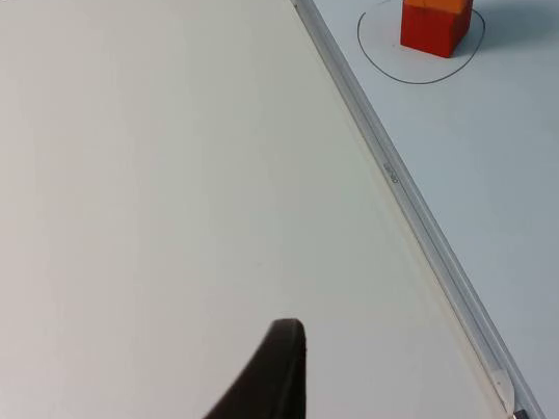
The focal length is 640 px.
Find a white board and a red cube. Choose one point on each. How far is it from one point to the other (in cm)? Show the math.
White board: pixel (532, 153), depth ~ 51.6 cm
Red cube: pixel (430, 29), depth ~ 57.7 cm
Difference across the image ~ 13.6 cm
Depth difference = 57.7 - 51.6 = 6.1 cm
Straight-line distance = sqrt(difference across the image**2 + depth difference**2) = sqrt(13.6**2 + 6.1**2) = 14.9 cm
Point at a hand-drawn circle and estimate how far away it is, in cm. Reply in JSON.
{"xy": [409, 66], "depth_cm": 59.0}
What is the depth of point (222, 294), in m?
0.44
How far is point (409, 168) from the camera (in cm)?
51.0
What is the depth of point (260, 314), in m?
0.43
